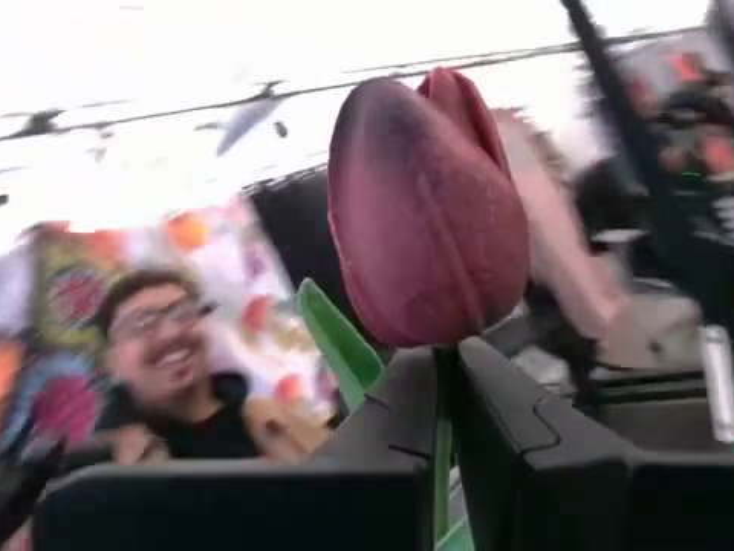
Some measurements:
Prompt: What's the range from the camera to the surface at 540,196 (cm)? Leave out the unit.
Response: 324

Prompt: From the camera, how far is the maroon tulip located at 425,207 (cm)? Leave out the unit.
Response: 9

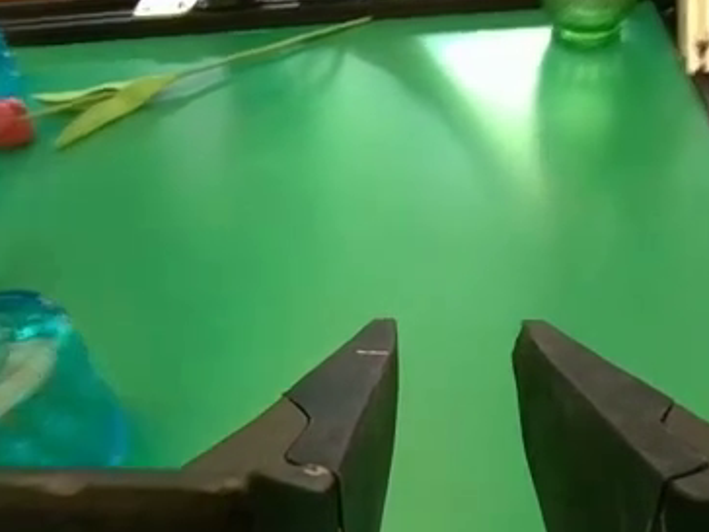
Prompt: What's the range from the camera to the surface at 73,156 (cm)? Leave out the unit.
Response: 47

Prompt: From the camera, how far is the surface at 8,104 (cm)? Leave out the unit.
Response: 48

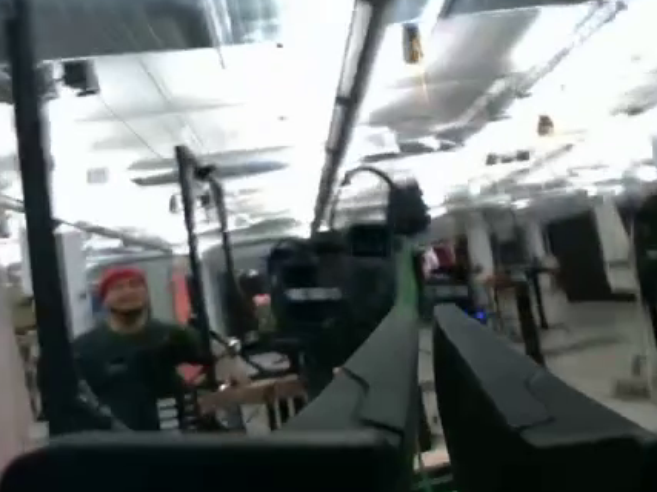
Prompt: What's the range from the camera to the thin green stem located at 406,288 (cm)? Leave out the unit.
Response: 40

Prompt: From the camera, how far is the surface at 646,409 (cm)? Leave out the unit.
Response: 296

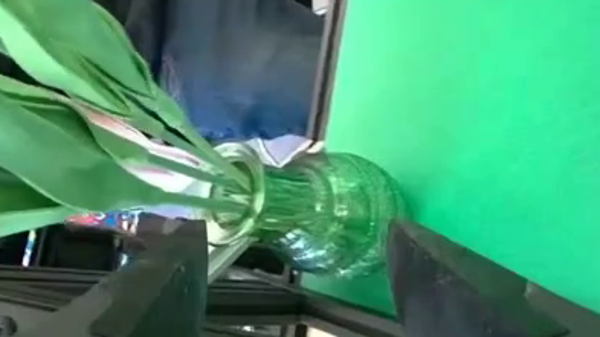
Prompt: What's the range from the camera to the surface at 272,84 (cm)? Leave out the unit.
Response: 66

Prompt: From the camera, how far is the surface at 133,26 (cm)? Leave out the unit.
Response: 68

